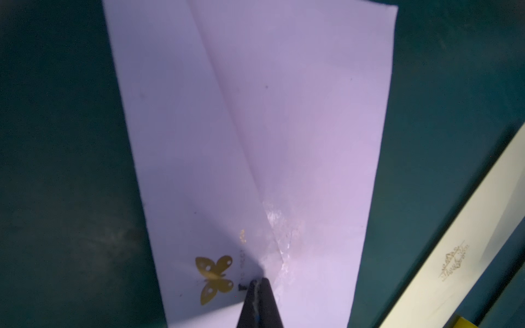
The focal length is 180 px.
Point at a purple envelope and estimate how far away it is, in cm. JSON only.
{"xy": [299, 114], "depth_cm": 7.8}
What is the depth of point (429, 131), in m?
0.108
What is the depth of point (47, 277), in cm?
6.4
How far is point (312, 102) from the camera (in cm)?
7.9
